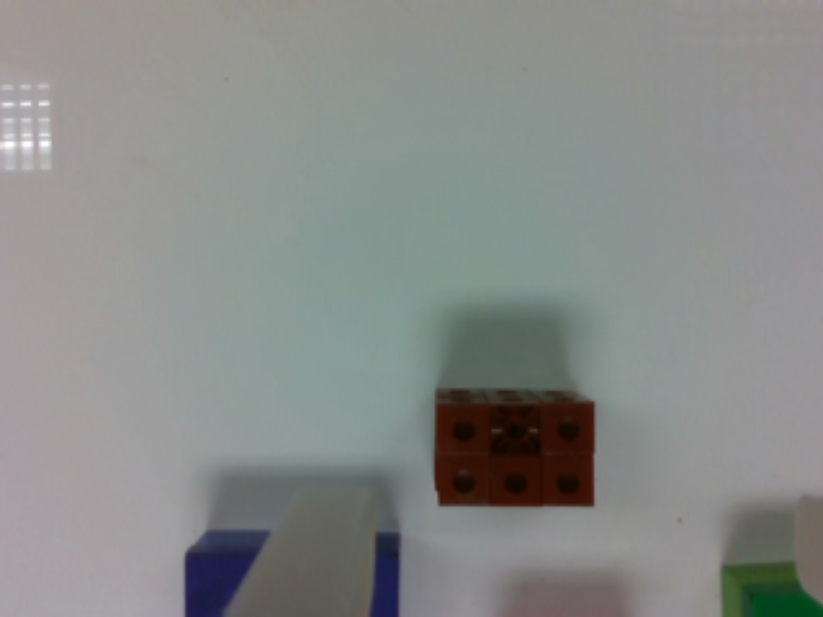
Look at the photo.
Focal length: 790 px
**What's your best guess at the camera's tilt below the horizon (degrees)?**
87

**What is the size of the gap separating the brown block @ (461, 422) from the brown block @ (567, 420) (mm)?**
18

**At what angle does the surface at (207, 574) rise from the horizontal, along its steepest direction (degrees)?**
2

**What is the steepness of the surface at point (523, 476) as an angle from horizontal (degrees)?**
2

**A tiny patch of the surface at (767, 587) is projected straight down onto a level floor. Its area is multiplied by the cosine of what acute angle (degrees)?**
88

